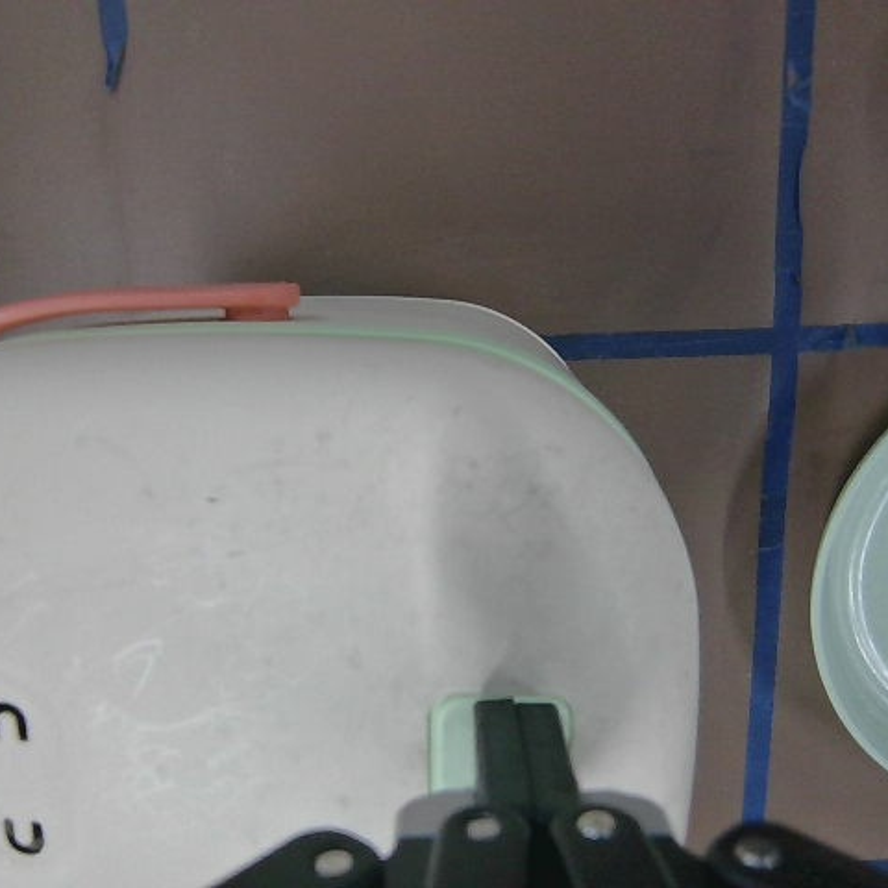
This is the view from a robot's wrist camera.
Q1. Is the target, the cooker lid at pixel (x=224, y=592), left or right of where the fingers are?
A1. Left.

